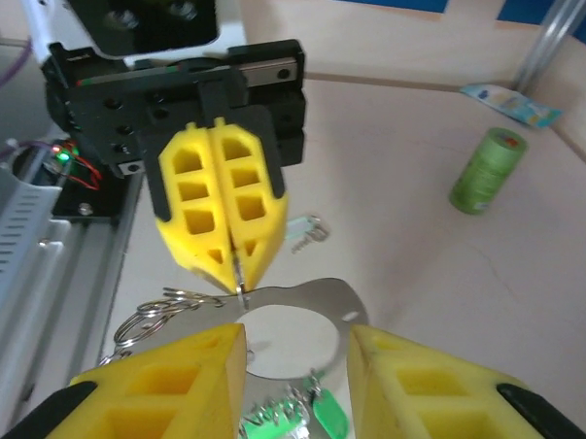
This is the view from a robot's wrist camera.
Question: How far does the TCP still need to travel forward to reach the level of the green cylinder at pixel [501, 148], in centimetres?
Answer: 35.0

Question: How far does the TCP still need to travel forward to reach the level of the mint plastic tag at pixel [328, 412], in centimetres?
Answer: 12.1

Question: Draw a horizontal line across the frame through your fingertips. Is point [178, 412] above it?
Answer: no

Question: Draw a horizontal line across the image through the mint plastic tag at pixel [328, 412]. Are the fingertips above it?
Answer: yes

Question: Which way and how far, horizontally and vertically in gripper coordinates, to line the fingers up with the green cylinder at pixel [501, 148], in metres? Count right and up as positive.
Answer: (+0.233, -0.064)

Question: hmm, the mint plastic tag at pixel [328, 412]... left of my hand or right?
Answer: right

